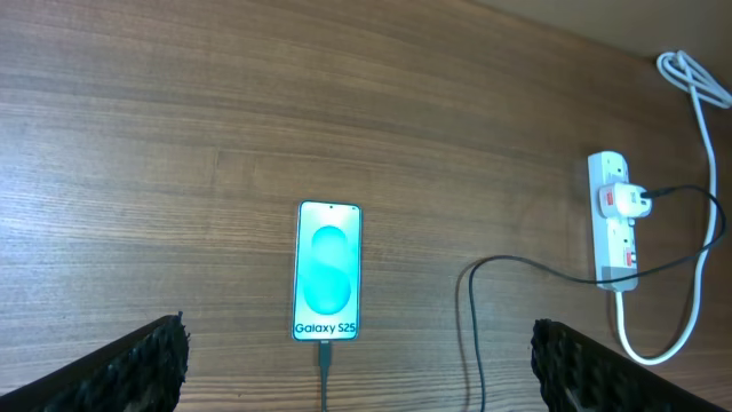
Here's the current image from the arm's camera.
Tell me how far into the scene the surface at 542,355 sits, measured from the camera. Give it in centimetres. 9.6 centimetres
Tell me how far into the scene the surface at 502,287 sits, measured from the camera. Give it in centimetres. 47.9 centimetres
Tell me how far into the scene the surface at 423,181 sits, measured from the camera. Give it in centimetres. 46.7 centimetres
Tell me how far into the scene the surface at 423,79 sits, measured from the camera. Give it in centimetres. 49.5 centimetres
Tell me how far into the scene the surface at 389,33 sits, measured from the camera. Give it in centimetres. 48.9 centimetres
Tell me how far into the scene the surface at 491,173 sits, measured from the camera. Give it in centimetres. 50.6 centimetres
